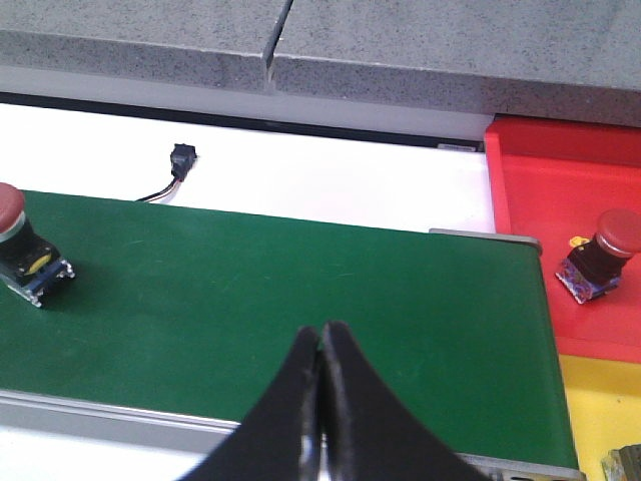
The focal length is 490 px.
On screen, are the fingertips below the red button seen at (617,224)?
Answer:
Yes.
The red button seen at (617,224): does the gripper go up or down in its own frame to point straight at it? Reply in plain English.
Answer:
Move down.
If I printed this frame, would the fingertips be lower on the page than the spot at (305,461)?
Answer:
No.
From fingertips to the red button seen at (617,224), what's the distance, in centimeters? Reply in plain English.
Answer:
Roughly 31.7 cm.
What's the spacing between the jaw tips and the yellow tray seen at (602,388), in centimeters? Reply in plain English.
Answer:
Something like 31.4 cm.
